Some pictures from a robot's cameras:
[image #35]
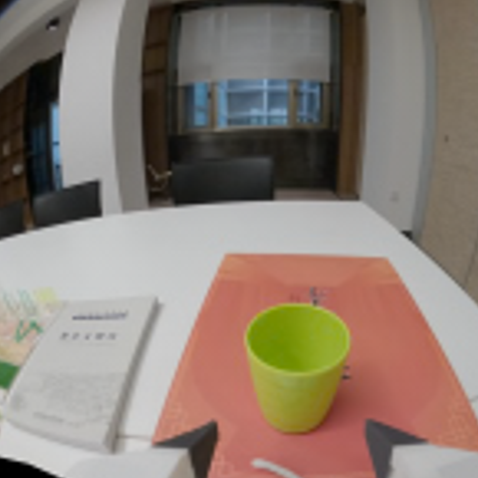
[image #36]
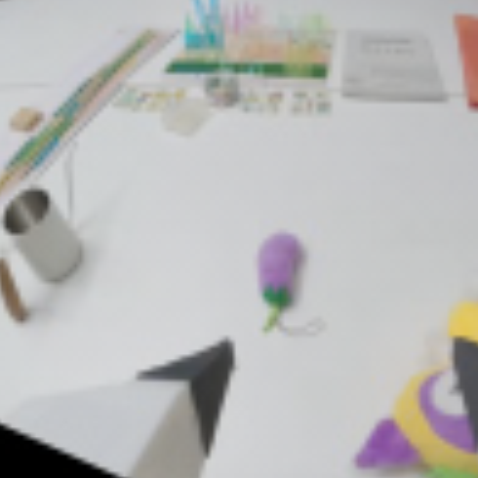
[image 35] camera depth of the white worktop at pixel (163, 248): 60 centimeters.
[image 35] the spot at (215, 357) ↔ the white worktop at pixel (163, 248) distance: 36 centimeters.
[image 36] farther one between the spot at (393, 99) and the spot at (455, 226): The spot at (393, 99).
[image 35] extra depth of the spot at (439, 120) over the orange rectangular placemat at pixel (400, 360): 154 centimeters.
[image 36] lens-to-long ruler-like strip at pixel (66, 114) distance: 70 centimeters.
